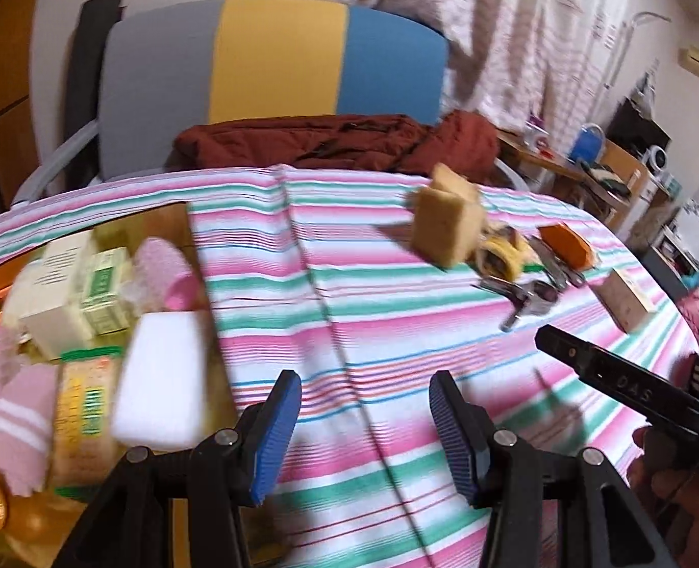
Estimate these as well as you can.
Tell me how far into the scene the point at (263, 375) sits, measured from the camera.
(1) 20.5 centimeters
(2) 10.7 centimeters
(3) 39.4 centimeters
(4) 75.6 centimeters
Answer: (1)
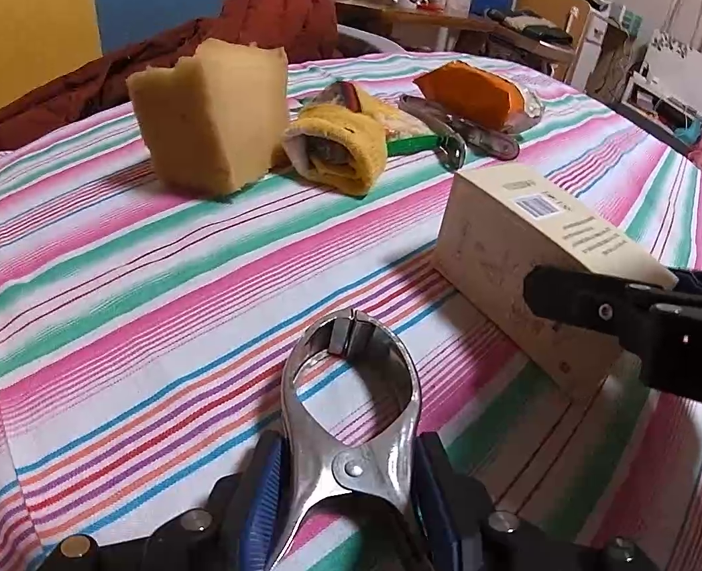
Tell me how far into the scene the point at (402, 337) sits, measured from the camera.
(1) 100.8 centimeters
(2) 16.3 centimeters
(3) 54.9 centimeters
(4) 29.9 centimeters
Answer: (2)
